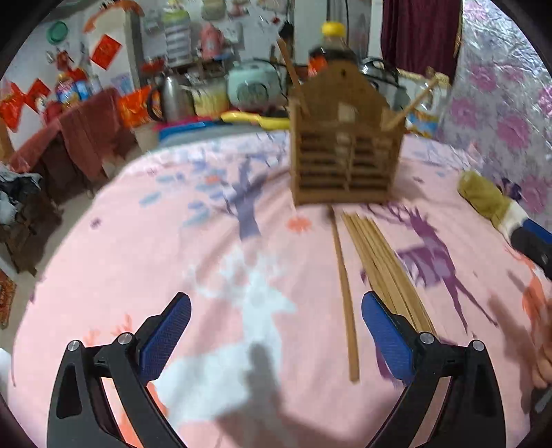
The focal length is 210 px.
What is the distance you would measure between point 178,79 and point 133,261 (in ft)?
2.802

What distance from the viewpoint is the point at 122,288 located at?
178 millimetres

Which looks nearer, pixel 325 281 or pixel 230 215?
pixel 325 281

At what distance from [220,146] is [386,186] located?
0.345 meters

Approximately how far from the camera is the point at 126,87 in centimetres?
130.3

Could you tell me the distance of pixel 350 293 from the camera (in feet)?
0.598

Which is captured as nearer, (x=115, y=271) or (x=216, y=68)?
(x=115, y=271)

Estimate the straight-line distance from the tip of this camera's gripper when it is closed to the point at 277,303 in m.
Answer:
0.052

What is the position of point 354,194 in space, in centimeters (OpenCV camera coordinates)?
(10.6, -5.5, 27.4)

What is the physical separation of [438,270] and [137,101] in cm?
207.0

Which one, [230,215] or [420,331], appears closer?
[420,331]

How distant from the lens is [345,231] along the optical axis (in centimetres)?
24.3

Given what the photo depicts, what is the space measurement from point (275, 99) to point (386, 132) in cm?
68.0

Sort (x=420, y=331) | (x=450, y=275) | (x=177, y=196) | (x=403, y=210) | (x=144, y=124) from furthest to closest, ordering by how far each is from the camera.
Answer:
(x=144, y=124), (x=177, y=196), (x=403, y=210), (x=450, y=275), (x=420, y=331)

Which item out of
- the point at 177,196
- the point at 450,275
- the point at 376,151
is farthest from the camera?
the point at 177,196

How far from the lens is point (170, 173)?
1.217 ft

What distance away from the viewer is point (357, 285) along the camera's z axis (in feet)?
0.617

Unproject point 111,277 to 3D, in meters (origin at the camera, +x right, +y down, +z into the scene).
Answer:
(-0.193, 0.049, 0.188)

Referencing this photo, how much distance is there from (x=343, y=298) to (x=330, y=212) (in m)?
0.126

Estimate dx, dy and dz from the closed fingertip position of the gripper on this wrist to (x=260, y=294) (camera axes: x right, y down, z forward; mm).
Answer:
(-15, 18, 53)

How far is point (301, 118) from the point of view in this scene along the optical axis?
20.6 centimetres

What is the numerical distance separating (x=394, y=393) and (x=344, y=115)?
0.985ft

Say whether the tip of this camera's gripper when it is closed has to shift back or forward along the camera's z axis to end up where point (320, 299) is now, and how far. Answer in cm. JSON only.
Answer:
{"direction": "forward", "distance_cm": 4.8}

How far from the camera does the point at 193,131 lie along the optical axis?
2.165 ft

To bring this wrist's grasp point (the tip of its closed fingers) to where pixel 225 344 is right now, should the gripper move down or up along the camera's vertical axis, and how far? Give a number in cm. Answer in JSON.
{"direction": "down", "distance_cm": 5.2}

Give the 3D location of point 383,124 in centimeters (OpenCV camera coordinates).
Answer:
(15.2, -15.8, 24.8)

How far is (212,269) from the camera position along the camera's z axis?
0.663 ft
